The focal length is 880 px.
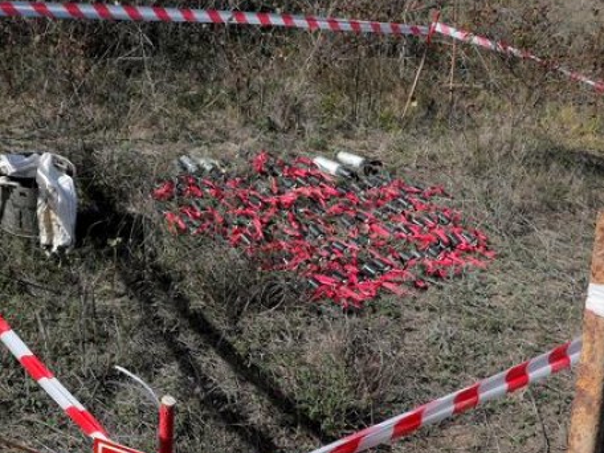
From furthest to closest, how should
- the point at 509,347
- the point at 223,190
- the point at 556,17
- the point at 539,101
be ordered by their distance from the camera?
the point at 556,17 > the point at 539,101 > the point at 223,190 > the point at 509,347

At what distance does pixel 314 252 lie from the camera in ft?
17.1

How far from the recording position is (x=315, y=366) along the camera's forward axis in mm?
4021

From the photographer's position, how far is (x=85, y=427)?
246 centimetres

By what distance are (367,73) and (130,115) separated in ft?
8.00

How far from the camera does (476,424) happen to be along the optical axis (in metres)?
3.95

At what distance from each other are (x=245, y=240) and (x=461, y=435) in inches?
72.9

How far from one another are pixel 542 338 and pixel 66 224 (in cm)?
258

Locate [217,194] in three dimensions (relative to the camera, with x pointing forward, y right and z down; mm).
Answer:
(5716, -553, -213)

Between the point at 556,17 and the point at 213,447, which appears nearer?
the point at 213,447

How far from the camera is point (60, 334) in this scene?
4.05 m

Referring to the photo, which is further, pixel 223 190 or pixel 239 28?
pixel 239 28

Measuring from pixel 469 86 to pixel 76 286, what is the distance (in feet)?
16.2

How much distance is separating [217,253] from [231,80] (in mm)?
3362

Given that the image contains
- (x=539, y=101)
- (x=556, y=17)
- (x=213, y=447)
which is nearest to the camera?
(x=213, y=447)

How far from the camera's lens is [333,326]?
171 inches

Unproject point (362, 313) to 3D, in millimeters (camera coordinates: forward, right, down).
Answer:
(4692, 314, 460)

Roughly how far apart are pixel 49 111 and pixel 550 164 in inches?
155

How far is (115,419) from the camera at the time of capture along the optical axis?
3620 millimetres

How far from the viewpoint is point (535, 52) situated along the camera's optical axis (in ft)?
29.9

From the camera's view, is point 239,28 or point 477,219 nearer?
point 477,219

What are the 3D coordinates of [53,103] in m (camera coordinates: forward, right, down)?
(6.91, -2.00, -0.99)

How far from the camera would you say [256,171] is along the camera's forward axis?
20.2 feet
